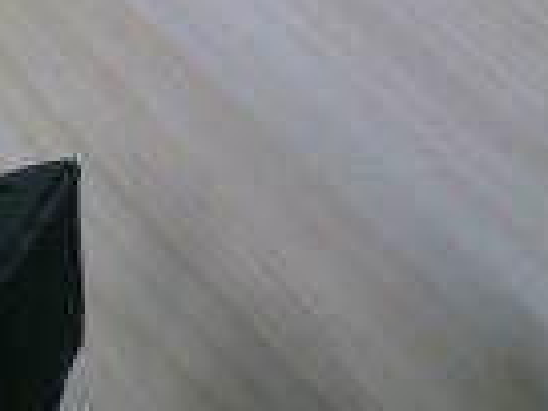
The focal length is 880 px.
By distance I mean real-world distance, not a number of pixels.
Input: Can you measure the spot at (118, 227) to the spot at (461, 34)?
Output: Approx. 63 mm
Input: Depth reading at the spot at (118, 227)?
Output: Approx. 134 mm
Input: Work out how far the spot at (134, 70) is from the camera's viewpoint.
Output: Approx. 143 mm
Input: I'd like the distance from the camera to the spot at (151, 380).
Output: Approx. 127 mm
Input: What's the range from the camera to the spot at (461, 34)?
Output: Approx. 141 mm
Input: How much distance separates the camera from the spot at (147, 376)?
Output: Approx. 127 mm
